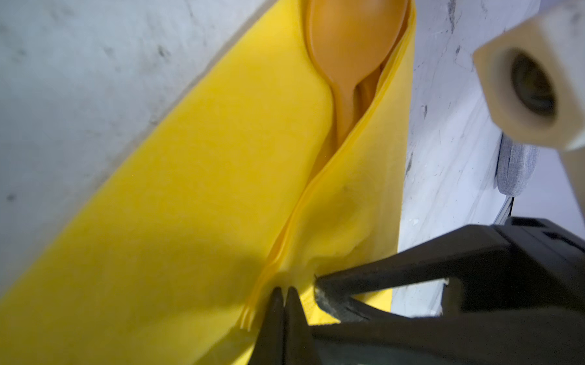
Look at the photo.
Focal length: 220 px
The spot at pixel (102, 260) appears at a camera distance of 5.5 centimetres.
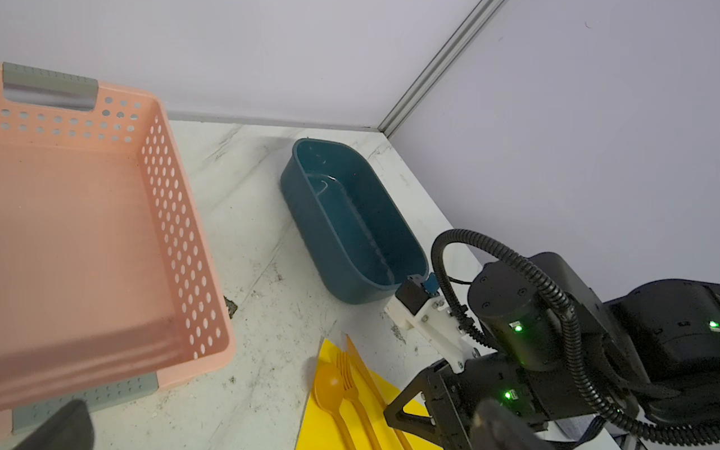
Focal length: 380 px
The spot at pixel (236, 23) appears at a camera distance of 49.0 centimetres.
